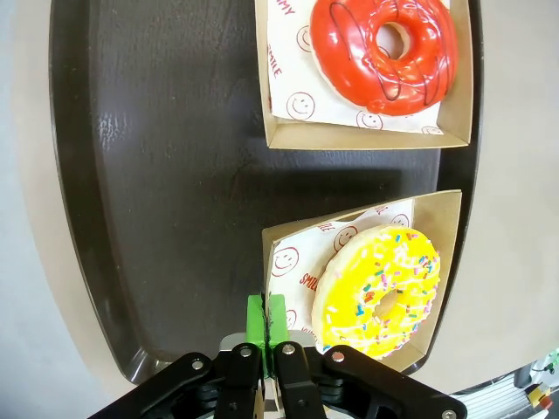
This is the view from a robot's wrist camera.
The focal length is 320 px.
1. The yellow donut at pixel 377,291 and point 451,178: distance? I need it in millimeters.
113 millimeters
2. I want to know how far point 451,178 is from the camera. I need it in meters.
0.211 meters
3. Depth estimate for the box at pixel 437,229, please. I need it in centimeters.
18.9 centimeters
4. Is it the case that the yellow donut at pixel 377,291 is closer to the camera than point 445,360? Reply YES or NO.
YES
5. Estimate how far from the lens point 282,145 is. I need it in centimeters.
17.5 centimeters
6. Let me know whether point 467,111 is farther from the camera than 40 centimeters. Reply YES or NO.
NO
